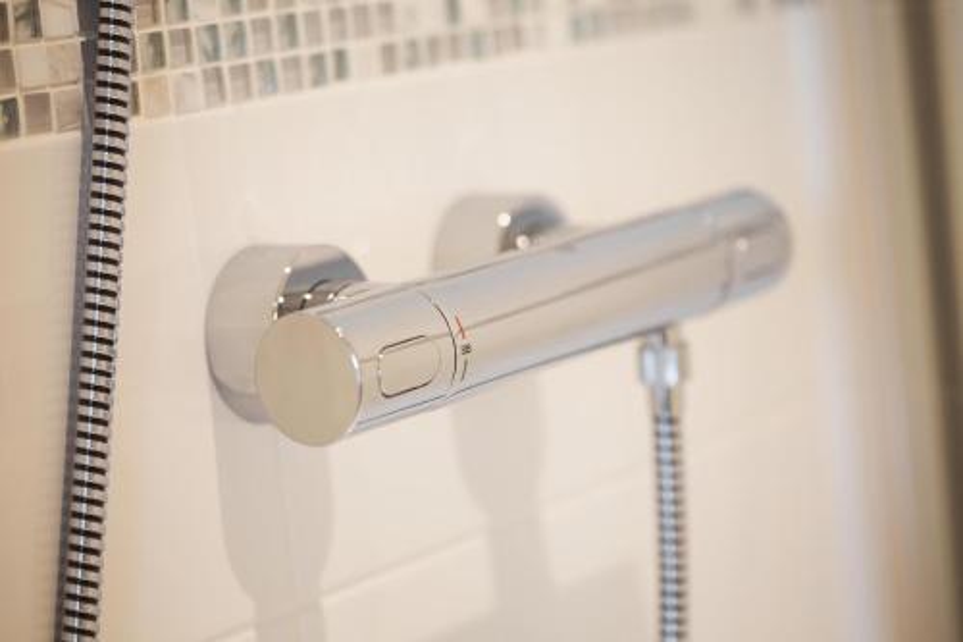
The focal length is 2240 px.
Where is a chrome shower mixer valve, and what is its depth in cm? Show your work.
Pixel: (472, 307)
Edge pixels: (212, 365), (784, 238)
Apparent size = √((784 − 212)² + (365 − 238)²) = 586 px
True size ≈ 25.3 cm
Distance = focal length × true size ÷ apparent size = 2240 × 25.3 ÷ 586 = 96.7 cm
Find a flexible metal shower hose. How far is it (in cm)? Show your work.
Pixel: (671, 523)
Edge pixels: (665, 392), (675, 641)
Apparent size = √((675 − 665)² + (641 − 392)²) = 249 px
True size ≈ 12.2 cm
Distance = focal length × true size ÷ apparent size = 2240 × 12.2 ÷ 249 = 109.8 cm
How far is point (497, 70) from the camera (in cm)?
112.3
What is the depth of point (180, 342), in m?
0.97
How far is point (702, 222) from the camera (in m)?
1.06
